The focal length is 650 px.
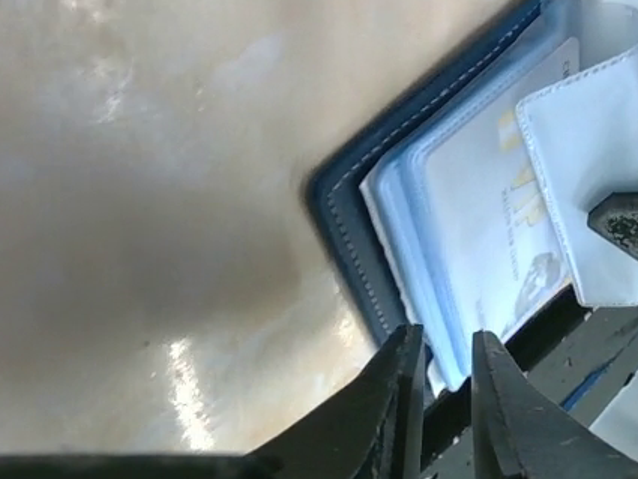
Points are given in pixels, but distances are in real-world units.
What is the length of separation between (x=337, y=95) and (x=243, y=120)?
2.1 centimetres

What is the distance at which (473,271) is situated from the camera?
0.562ft

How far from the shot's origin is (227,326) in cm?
13.3

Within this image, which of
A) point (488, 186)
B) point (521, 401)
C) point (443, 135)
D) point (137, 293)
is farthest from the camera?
point (488, 186)

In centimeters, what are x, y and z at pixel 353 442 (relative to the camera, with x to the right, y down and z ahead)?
(0.5, 2.6, 8.3)

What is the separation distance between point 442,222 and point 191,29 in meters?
0.074

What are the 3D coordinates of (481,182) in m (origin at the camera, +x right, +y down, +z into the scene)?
(0.039, -0.014, 0.154)

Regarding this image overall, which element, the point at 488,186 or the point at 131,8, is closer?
the point at 131,8

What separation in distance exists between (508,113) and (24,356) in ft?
0.353

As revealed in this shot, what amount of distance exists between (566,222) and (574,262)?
16 mm

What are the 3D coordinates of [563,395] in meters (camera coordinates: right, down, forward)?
(0.126, 0.081, 0.317)

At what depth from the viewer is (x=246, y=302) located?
13.3cm

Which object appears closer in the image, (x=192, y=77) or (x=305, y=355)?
(x=192, y=77)

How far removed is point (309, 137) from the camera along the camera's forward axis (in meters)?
0.125

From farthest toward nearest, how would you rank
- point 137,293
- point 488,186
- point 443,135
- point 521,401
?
point 488,186 > point 443,135 > point 137,293 > point 521,401

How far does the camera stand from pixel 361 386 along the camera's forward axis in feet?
0.347

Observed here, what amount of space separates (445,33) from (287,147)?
45 millimetres

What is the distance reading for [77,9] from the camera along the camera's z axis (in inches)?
3.52

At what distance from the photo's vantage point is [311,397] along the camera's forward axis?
0.537ft

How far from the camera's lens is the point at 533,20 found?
15.2 cm

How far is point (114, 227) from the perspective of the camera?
0.350ft

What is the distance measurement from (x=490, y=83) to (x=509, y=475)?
0.321ft

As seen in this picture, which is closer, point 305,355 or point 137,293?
point 137,293
